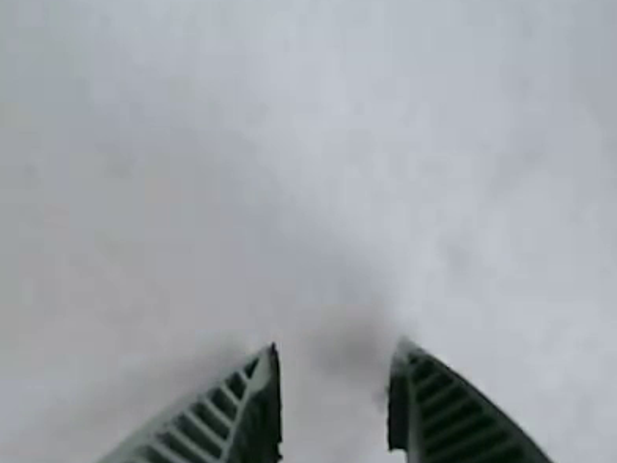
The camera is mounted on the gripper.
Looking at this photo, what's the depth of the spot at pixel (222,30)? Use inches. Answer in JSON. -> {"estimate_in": 5.7}
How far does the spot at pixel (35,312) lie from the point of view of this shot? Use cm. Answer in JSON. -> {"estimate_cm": 15.3}
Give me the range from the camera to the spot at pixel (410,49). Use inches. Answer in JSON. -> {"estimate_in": 5.7}
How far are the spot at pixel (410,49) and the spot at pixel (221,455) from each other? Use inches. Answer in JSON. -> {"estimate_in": 3.5}
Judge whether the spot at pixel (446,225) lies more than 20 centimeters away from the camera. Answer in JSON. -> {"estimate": false}
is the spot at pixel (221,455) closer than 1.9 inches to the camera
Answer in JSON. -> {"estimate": false}
